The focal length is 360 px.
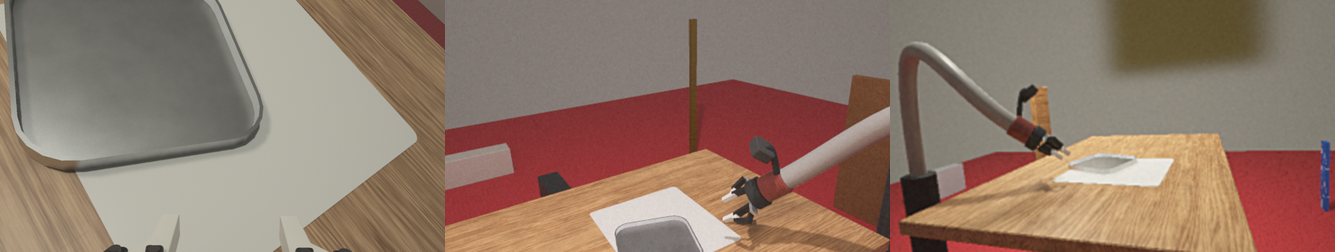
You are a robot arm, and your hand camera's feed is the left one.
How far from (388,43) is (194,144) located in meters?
0.290

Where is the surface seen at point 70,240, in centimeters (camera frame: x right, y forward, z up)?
(-8.5, 20.2, -6.4)

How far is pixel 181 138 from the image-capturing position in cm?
25.5

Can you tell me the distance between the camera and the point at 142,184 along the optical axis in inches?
9.10

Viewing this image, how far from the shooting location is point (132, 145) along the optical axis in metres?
0.240

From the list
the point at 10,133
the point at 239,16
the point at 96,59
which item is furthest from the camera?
the point at 239,16

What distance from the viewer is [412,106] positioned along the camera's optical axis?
365 millimetres

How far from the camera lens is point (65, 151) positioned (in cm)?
22.3

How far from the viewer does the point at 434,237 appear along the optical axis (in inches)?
11.21

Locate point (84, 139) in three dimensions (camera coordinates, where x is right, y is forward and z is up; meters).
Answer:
(-0.089, 0.231, -0.009)

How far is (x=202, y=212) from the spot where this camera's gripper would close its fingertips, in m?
0.067

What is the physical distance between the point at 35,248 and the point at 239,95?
0.177 meters

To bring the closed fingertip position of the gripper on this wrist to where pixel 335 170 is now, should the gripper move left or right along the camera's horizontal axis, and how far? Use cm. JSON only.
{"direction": "right", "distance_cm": 8.7}

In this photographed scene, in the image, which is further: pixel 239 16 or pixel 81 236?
pixel 239 16

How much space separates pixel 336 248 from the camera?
25.2cm

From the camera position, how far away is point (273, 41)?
348 millimetres

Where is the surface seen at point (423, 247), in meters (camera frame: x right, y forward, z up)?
(0.154, 0.277, -0.093)

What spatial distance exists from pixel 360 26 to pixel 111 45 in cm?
28.1

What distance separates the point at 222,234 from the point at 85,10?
0.669 ft

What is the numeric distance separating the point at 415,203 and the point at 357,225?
6.6 centimetres

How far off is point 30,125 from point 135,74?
81mm

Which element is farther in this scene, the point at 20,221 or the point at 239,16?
the point at 239,16

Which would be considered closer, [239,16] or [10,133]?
[10,133]

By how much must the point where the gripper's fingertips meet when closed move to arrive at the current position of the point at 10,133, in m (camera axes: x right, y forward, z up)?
(-0.134, 0.053, 0.043)

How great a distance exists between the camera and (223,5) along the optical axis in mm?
353

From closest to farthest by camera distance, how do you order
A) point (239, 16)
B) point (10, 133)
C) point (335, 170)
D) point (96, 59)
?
1. point (10, 133)
2. point (96, 59)
3. point (335, 170)
4. point (239, 16)
